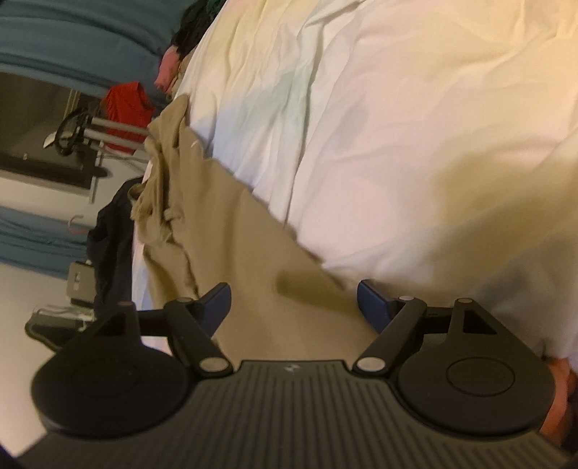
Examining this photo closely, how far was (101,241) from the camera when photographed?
22.97 inches

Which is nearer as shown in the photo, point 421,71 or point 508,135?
point 508,135

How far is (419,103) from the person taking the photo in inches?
5.51

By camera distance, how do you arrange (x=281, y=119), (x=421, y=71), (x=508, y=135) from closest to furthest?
1. (x=508, y=135)
2. (x=421, y=71)
3. (x=281, y=119)

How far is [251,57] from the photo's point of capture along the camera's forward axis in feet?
1.028

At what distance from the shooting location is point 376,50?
0.532 ft

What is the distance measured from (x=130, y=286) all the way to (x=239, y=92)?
590 millimetres

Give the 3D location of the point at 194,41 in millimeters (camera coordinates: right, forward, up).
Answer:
(-488, 1006, 888)

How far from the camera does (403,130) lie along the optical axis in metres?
0.145

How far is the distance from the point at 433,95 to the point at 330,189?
0.301 ft

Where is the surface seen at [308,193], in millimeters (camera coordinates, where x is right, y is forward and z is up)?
(9, 184, 22)

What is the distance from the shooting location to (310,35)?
0.731 ft

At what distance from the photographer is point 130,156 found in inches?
46.24

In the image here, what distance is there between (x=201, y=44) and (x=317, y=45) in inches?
18.75

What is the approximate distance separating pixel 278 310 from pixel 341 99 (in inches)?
6.08

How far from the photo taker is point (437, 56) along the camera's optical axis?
13.3cm

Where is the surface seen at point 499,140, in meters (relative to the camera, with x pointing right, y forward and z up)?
(0.108, 0.107, 0.045)

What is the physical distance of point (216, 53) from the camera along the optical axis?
0.401 meters

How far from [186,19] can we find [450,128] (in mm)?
1484

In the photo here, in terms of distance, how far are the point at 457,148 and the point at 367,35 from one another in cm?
12.2

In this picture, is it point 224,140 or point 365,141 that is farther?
point 224,140

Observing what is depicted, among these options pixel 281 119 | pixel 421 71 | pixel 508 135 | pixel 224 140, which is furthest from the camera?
pixel 224 140
